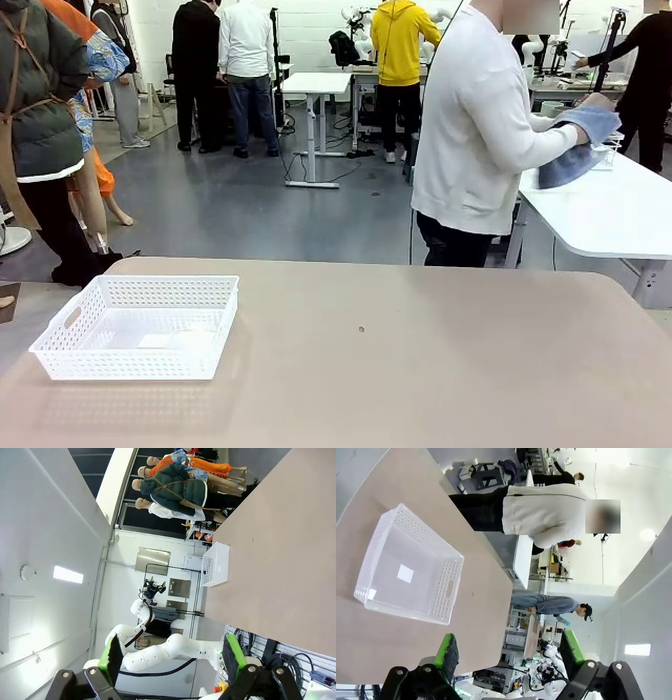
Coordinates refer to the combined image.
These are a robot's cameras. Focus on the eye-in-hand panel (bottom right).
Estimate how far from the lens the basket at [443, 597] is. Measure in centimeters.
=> 53.5 cm
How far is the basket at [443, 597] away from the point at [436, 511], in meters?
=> 0.255 m
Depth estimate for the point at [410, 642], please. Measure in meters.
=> 0.452 m
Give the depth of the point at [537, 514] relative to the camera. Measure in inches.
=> 44.7 in
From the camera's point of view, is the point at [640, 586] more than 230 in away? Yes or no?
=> no
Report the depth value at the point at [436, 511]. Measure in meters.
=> 0.520 m
